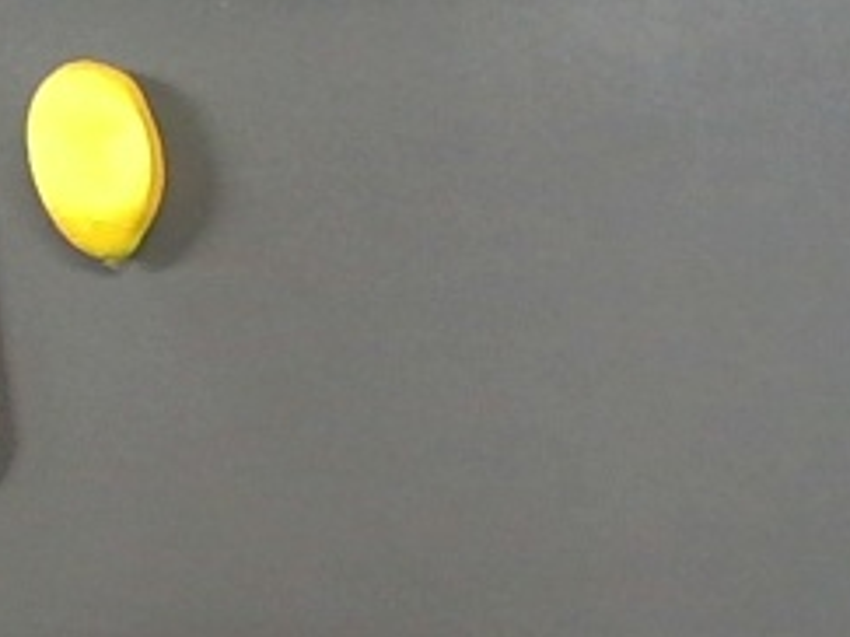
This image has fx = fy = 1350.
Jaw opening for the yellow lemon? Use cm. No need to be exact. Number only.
6
